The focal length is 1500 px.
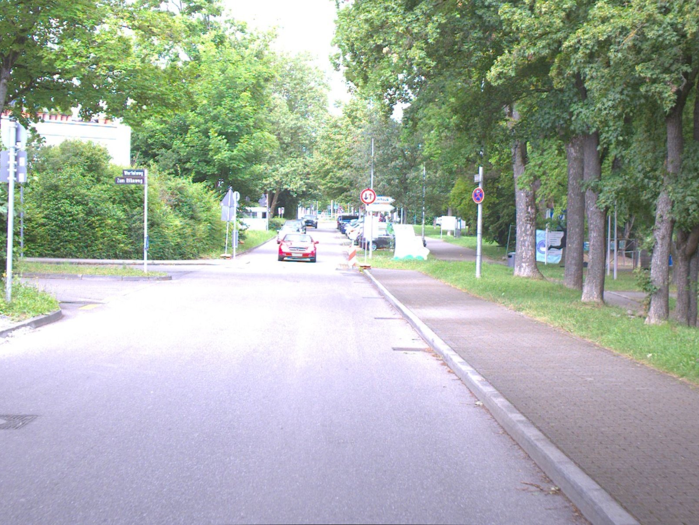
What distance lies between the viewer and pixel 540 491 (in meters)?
8.94

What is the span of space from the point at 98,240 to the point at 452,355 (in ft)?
119

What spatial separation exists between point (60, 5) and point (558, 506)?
109 feet

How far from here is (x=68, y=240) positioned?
171ft

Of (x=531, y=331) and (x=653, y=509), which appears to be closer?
(x=653, y=509)

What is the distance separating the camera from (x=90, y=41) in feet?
149

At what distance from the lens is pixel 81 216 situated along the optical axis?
52456 millimetres

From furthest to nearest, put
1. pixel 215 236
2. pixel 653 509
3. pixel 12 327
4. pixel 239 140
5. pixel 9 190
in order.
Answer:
pixel 239 140 → pixel 215 236 → pixel 9 190 → pixel 12 327 → pixel 653 509

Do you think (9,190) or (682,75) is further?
(9,190)

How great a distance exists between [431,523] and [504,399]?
487cm

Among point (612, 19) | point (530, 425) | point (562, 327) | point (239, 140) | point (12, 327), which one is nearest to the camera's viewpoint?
point (530, 425)

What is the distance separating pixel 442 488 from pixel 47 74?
1442 inches

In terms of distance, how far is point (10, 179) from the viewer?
80.6 ft

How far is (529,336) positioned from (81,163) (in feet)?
116

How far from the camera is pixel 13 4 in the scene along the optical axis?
39008mm

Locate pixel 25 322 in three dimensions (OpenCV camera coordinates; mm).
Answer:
(-4540, 835, 20910)

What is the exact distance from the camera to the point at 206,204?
200 ft

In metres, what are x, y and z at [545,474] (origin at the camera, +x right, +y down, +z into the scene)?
(1.25, 1.35, 9.57)

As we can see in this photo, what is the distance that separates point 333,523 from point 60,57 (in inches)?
1275

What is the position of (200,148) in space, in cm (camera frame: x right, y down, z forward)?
(-773, -585, 7768)

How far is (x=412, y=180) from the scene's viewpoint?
236 feet

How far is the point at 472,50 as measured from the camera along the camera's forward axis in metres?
27.2

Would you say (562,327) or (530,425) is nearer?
(530,425)
